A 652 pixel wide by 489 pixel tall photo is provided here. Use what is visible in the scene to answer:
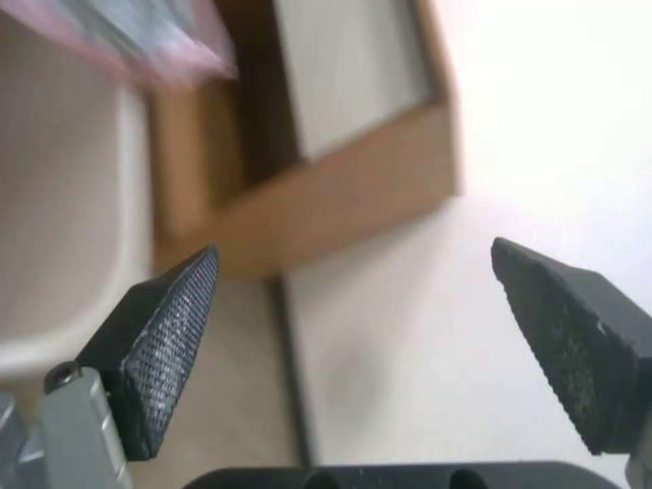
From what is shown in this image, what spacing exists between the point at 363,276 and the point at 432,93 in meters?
0.383

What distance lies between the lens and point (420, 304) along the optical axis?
2.053ft

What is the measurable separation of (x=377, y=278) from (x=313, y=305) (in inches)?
5.87

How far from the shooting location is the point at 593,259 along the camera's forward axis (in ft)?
1.709

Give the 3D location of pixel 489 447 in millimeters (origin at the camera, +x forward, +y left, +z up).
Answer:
(559, -277, -260)

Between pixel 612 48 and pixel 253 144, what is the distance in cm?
64.6

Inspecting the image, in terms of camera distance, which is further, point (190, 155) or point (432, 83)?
point (190, 155)

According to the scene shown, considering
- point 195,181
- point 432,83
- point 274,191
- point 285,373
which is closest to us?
point 432,83

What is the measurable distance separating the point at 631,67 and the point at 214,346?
2.511 feet

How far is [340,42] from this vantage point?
1.233ft

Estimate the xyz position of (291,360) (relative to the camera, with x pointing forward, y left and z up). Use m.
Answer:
(0.727, 0.080, -0.192)

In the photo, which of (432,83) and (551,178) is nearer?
(432,83)

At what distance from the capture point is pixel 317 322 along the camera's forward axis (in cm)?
70.8

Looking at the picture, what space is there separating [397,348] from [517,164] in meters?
0.330

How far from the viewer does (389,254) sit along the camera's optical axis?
65.7cm

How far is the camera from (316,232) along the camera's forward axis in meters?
0.563

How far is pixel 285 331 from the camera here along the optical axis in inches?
29.02

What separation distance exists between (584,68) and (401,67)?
40.9cm

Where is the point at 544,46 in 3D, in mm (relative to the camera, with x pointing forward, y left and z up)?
(567, -377, 259)

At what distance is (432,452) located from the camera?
595mm

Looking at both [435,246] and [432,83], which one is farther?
[435,246]

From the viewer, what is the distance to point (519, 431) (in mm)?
544

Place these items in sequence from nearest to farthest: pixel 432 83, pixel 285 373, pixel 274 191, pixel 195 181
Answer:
pixel 432 83 < pixel 274 191 < pixel 195 181 < pixel 285 373
